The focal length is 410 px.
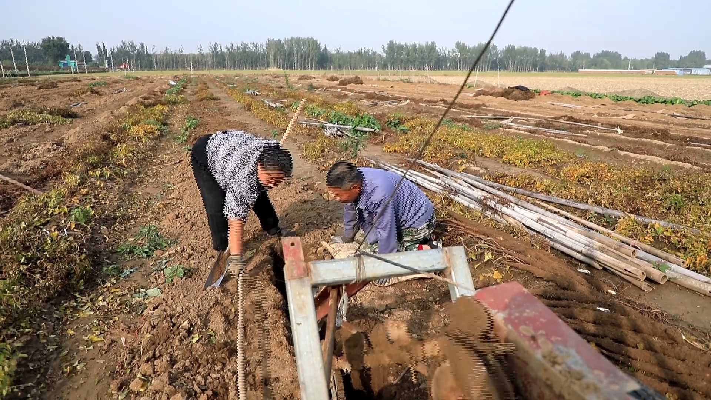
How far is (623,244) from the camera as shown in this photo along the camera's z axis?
15.1 feet

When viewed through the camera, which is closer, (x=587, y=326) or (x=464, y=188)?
(x=587, y=326)

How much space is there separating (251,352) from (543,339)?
227cm

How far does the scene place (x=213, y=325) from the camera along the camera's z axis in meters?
3.28

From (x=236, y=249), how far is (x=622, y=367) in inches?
117

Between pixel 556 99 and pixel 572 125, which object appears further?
pixel 556 99

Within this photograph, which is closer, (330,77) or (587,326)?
(587,326)

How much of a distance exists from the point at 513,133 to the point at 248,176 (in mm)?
11586

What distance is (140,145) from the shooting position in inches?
388

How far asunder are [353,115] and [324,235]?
10.8 m

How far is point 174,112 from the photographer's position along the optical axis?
16906mm

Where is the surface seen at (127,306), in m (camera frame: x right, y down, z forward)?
(-2.00, 0.93, 3.59)

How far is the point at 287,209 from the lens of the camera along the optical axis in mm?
5848

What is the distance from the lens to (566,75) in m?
67.2

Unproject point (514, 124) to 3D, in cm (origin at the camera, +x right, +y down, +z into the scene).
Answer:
(559, -266, 1441)

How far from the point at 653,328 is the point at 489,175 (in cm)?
436

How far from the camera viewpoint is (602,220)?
560cm

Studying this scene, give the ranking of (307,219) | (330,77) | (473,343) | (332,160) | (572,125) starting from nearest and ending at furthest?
(473,343)
(307,219)
(332,160)
(572,125)
(330,77)

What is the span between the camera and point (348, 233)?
4.15 metres

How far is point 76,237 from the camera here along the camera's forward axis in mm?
4531

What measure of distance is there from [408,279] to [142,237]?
3226mm

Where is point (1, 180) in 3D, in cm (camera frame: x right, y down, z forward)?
(-583, -31, 674)

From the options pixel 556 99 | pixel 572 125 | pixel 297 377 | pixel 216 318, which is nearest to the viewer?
pixel 297 377
